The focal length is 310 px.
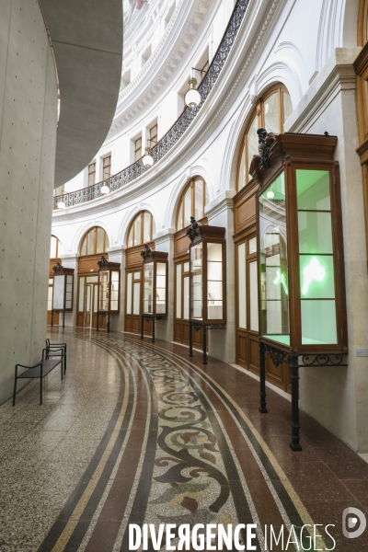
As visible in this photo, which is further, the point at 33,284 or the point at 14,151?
the point at 33,284

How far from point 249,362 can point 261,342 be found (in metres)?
2.63

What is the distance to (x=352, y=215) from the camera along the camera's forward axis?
3.29m

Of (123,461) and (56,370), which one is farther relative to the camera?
(56,370)

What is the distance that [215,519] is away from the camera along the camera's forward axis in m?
2.11

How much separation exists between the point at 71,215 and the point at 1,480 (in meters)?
16.6

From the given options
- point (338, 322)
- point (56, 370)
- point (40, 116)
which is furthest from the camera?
point (56, 370)

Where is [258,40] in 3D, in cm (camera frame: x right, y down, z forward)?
(142, -444, 589)

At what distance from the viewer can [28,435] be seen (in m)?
3.38

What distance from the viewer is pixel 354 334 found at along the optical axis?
3.17 meters

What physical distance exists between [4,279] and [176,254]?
727 centimetres

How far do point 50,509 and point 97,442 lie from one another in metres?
1.05

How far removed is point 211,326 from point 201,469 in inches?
195

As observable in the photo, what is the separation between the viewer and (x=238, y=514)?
2150mm

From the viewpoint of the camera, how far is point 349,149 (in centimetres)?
335

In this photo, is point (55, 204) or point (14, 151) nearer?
point (14, 151)

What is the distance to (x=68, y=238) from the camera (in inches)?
697

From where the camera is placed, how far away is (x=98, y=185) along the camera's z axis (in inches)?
651

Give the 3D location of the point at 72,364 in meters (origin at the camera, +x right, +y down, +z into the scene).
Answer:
(-2.55, 2.03, 7.11)

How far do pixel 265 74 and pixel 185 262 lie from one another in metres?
5.94

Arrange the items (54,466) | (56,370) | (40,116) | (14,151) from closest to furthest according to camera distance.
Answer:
(54,466), (14,151), (40,116), (56,370)

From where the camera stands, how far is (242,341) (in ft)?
23.1

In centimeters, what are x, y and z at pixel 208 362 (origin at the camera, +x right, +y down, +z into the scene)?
(58, 208, 745)
